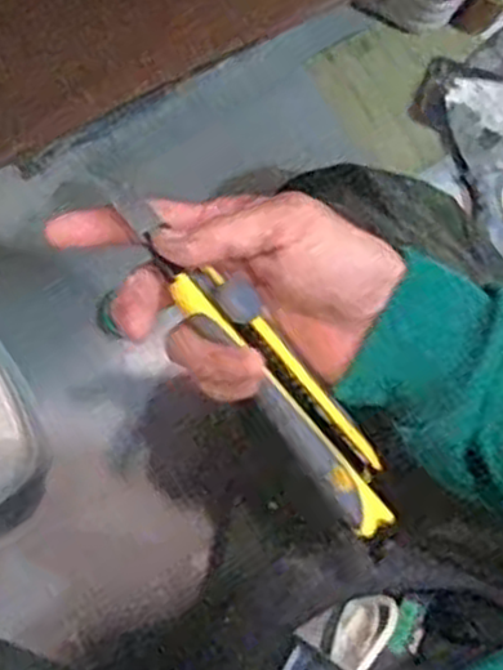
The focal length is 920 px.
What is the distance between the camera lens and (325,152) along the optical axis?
874mm

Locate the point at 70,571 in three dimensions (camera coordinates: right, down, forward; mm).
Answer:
(-149, 190, 777)

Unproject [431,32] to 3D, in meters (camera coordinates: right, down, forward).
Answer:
(0.167, -0.281, 0.854)

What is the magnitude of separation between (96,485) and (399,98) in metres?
0.445

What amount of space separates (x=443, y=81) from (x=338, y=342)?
1.692ft

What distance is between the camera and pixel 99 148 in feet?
2.717

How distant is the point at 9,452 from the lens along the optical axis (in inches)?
23.64

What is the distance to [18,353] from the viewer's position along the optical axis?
79.5 cm

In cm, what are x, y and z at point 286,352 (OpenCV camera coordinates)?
(1.5, 0.7, 43.5)

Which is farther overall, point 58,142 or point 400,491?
point 58,142

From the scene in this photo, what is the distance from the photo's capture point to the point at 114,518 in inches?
31.13

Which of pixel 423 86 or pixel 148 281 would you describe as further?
pixel 423 86

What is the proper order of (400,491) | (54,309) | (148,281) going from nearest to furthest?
(148,281) → (400,491) → (54,309)

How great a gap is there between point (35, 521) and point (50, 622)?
0.078 meters

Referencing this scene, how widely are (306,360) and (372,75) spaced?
50.2cm

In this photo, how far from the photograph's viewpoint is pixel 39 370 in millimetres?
796

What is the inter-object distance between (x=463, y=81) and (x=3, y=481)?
559 millimetres

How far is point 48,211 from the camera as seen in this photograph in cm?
81.8

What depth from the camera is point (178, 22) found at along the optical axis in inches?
31.99

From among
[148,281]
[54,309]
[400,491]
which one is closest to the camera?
[148,281]

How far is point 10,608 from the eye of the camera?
29.87 inches

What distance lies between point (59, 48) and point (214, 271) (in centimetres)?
45.2
